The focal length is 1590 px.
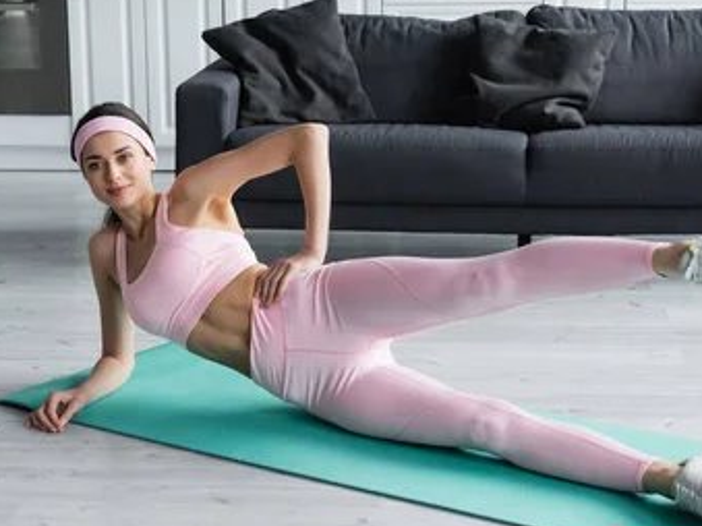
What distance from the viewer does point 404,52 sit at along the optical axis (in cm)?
507

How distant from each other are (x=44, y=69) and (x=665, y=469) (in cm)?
405

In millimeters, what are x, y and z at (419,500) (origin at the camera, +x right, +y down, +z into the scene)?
(124, 430, 2886)

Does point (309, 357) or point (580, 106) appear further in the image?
point (580, 106)

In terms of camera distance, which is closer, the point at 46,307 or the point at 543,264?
the point at 543,264

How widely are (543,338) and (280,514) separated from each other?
1338 mm

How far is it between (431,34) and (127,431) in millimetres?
2227

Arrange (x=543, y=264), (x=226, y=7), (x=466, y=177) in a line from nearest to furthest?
(x=543, y=264) → (x=466, y=177) → (x=226, y=7)

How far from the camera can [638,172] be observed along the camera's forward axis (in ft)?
14.7

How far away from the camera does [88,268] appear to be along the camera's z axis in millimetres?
4752

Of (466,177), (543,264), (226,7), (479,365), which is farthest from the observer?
(226,7)

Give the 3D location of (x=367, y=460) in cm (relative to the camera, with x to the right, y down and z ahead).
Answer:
(3, 38, 308)

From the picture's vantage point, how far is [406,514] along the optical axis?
2844 mm

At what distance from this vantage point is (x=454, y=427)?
302 centimetres

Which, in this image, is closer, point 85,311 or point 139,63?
point 85,311

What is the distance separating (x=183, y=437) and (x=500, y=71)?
2027mm

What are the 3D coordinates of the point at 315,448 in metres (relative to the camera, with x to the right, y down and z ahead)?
(-0.07, 0.37, 3.14)

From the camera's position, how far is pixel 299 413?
3.36 meters

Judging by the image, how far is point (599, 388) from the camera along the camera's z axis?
359 cm

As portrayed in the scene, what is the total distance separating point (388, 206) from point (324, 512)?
184 centimetres

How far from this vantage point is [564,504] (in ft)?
9.33

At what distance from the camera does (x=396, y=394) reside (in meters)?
3.08

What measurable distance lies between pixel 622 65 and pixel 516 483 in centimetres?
235
